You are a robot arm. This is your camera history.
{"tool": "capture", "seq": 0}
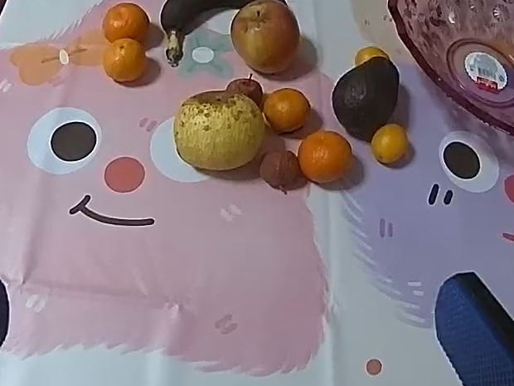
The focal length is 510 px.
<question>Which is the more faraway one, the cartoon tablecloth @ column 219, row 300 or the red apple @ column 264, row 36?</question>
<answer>the red apple</answer>
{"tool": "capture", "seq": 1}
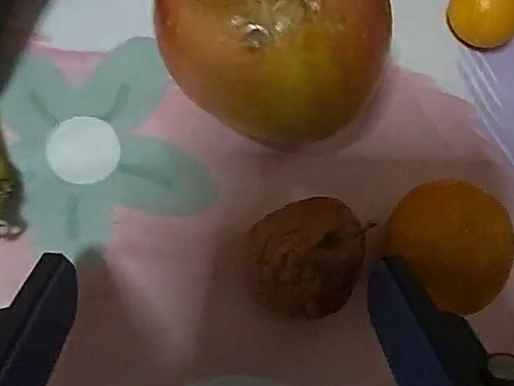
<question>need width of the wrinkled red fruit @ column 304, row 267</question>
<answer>roughly 29 millimetres</answer>
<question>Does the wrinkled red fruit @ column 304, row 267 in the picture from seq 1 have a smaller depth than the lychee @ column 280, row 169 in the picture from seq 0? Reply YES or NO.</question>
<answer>YES</answer>
